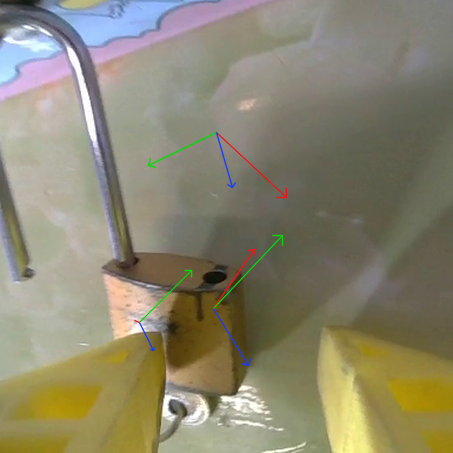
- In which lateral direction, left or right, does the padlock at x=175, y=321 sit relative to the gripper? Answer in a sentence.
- Compared with the jaws, the padlock at x=175, y=321 is off to the left.
